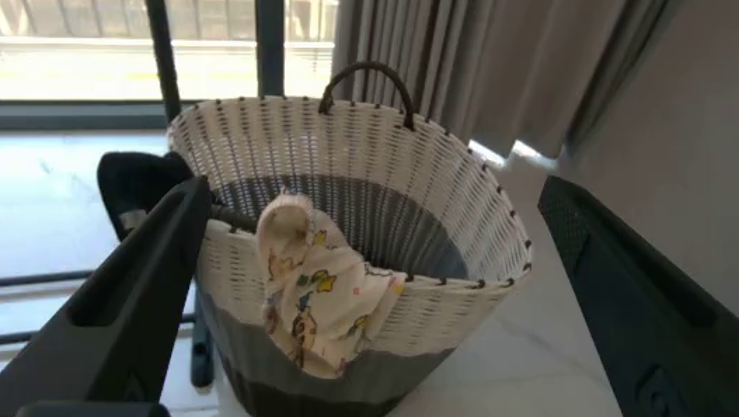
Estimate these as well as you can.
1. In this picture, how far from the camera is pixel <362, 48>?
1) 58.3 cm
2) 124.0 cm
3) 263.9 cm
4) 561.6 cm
2) 124.0 cm
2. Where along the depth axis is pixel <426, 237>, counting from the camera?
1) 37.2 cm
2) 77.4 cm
2) 77.4 cm
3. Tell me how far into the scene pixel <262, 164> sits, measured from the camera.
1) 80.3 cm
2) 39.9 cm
1) 80.3 cm
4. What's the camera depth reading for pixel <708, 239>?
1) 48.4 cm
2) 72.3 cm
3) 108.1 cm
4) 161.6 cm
3) 108.1 cm
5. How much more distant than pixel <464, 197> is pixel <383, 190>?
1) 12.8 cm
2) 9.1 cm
1) 12.8 cm
